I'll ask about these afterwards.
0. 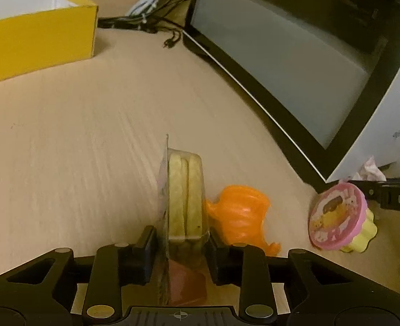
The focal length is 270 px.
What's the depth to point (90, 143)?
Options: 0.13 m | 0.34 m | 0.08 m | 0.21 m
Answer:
0.21 m
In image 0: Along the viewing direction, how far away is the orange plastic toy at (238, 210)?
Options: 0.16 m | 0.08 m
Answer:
0.16 m
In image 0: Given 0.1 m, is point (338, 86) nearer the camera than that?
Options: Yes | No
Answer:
No
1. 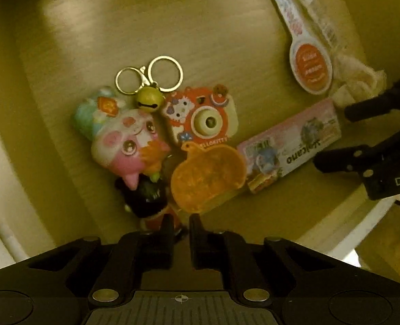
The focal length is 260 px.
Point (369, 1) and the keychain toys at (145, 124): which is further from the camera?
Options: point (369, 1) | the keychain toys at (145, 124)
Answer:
point (369, 1)
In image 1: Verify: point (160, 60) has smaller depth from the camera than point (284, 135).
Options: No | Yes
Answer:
Yes
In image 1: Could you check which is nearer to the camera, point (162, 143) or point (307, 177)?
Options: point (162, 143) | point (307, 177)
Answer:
point (162, 143)
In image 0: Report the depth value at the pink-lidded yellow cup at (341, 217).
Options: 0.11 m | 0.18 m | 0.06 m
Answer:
0.18 m
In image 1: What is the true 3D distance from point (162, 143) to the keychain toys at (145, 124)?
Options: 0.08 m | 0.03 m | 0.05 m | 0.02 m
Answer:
0.02 m
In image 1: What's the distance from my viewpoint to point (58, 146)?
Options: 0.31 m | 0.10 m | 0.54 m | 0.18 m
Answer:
0.18 m
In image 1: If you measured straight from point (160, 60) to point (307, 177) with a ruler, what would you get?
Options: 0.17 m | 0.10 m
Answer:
0.17 m
